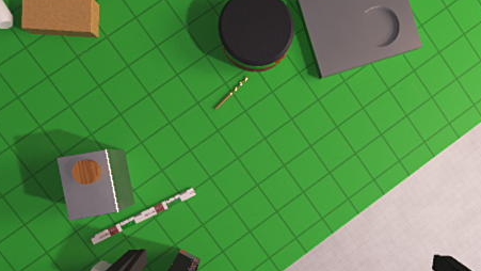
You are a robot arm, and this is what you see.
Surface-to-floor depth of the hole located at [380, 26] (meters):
0.005 m
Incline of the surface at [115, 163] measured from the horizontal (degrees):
90 deg
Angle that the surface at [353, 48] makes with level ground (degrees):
0 deg
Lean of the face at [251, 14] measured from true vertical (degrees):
90 deg
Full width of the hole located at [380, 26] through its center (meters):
0.049 m
